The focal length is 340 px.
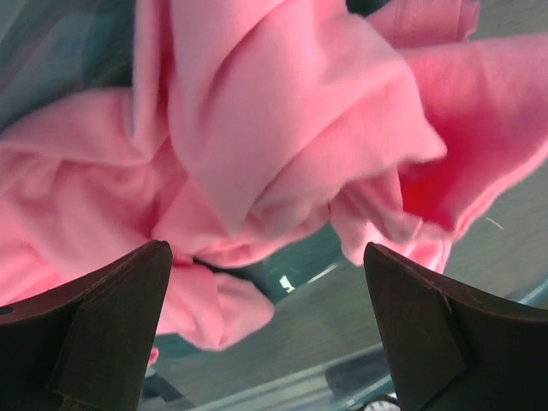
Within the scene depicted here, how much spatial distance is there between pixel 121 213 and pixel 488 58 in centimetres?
16.7

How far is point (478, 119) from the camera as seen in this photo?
0.10 metres

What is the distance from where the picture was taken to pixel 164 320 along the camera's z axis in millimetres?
198

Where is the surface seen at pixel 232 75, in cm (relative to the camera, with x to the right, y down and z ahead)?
(-1.2, -3.8, 9.7)

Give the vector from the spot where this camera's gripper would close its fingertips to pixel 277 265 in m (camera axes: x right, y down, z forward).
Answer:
(0.006, 0.026, 0.107)

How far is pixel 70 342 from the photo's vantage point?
0.07m

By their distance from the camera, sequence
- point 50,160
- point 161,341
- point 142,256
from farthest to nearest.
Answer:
point 161,341 > point 50,160 > point 142,256

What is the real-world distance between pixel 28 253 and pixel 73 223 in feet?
0.14

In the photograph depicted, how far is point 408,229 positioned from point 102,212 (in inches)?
5.48

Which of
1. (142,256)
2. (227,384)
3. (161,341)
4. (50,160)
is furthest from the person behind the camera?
(227,384)

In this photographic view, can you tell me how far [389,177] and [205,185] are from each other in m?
0.07

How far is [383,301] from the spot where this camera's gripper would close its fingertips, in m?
0.05

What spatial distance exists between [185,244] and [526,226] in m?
0.27

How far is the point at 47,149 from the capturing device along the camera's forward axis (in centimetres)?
12.9

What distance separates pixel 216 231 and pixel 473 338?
0.12m

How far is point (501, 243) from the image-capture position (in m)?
0.28

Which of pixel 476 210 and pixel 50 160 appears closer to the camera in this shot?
pixel 476 210

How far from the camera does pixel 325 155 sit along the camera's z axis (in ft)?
0.29

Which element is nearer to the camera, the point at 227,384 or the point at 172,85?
the point at 172,85

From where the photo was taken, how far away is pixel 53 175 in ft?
0.51

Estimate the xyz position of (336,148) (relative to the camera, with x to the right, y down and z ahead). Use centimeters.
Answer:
(1.6, -1.5, 8.7)

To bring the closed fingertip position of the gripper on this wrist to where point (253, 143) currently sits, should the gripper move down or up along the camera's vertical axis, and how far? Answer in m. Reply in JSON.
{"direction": "up", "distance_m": 0.037}

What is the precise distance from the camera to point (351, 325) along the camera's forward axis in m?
0.31

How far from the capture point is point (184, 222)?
0.576 feet

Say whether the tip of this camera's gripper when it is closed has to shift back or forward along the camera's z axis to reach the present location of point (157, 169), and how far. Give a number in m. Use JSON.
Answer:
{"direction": "forward", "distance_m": 0.024}

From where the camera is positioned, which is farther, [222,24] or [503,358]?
[222,24]

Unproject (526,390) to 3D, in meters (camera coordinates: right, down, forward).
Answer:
(0.045, 0.033, 0.060)
